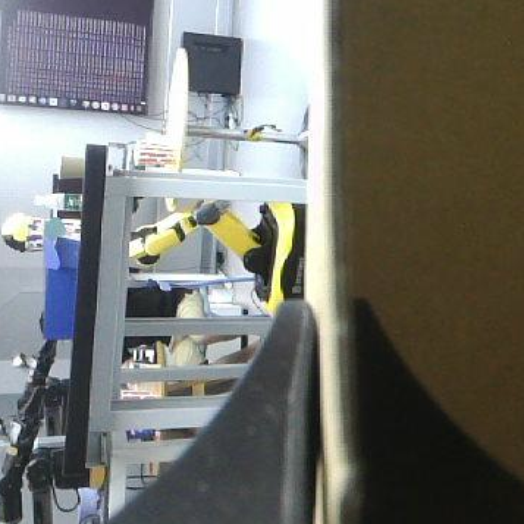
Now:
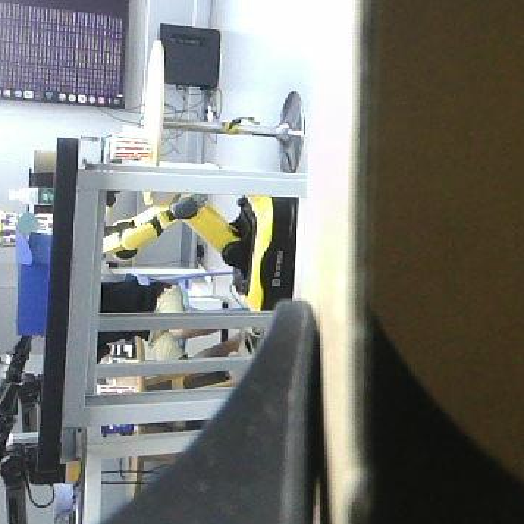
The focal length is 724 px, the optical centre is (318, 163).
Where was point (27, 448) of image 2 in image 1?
[53, 452]
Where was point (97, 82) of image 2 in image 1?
[121, 90]
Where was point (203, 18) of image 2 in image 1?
[225, 26]
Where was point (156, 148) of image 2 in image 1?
[179, 155]
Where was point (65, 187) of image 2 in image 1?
[94, 193]
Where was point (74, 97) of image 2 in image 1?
[97, 104]
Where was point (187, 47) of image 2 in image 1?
[209, 55]
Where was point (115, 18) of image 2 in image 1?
[138, 26]
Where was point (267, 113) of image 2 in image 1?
[290, 121]
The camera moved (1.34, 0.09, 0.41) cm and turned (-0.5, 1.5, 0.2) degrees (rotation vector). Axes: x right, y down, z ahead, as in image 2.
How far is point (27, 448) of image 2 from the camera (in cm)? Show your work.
In image 1: (53, 452)
Lens distortion: small
With the camera's turn undone = (53, 452) rotated by (0.5, -1.5, -0.2) degrees = (33, 449)
Disparity in x = 33 − 27 = 6 px, too small to triangulate
Estimated depth ≈ 200.1 cm
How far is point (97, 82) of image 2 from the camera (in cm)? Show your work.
In image 1: (121, 90)
Lens distortion: small
With the camera's turn undone = (121, 90) rotated by (0.5, -1.5, -0.2) degrees = (100, 84)
Disparity in x = 100 − 97 = 3 px, too small to triangulate
Estimated depth ≈ 634.3 cm
